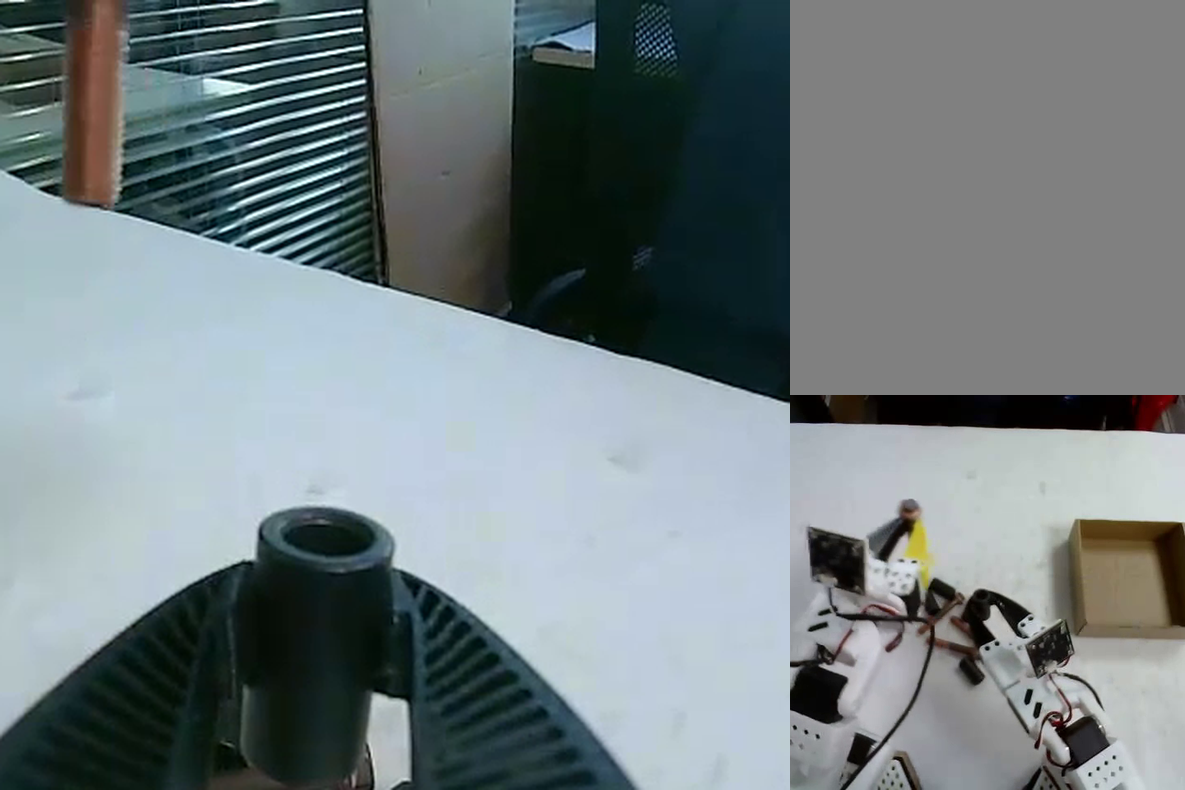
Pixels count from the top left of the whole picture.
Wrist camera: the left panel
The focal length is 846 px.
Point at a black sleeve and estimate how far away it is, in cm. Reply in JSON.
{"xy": [321, 650], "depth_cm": 12.2}
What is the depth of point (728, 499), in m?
0.349
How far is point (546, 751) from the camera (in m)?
0.091
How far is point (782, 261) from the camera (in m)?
0.597
